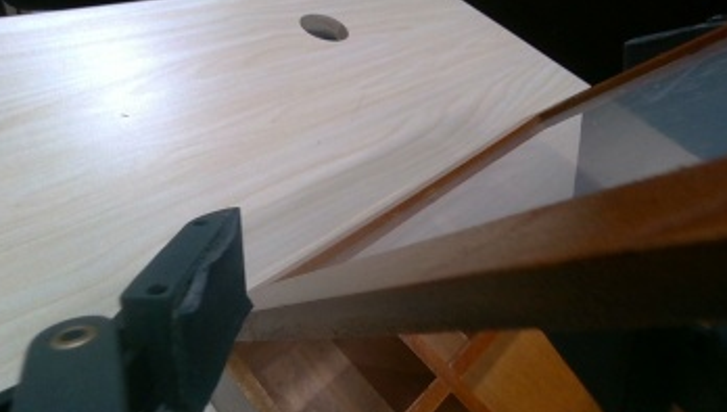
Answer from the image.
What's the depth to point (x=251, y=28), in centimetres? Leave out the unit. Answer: 40
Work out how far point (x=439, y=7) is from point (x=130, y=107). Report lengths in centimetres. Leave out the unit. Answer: 41
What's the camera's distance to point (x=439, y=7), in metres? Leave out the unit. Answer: 0.56
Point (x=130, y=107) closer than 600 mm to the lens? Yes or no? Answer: yes
